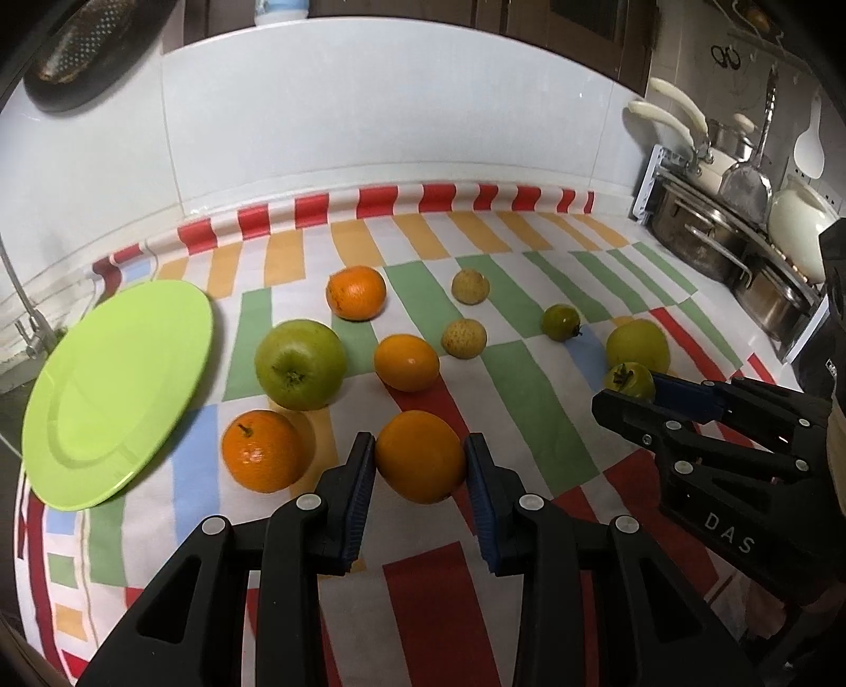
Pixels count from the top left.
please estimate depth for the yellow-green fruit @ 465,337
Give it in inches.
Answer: 7.9in
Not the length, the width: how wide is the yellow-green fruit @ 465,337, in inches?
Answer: 1.1in
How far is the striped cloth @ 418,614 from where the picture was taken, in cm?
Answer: 10.8cm
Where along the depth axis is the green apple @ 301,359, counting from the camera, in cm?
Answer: 15.1cm
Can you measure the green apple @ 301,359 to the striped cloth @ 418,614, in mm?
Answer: 131mm
